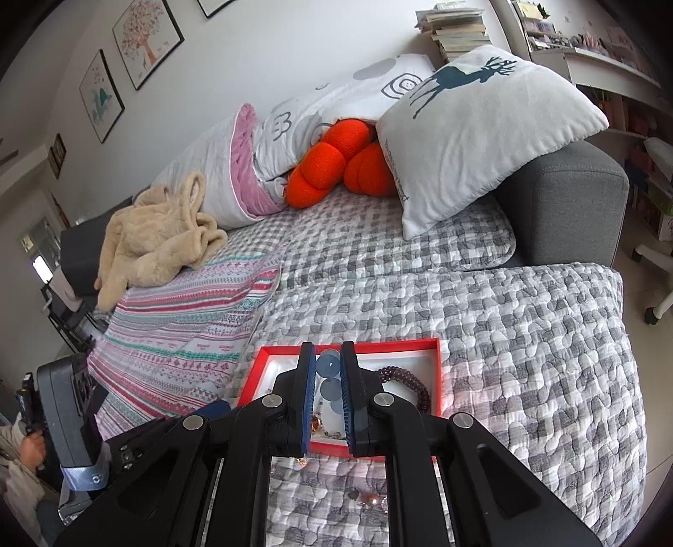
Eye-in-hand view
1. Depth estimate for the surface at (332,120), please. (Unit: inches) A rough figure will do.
25
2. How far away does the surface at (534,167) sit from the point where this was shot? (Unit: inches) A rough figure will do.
9
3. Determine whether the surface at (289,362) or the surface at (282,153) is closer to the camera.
surface at (289,362)
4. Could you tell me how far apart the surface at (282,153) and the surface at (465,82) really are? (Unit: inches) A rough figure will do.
25
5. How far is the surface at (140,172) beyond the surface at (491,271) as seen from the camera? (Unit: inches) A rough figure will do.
38
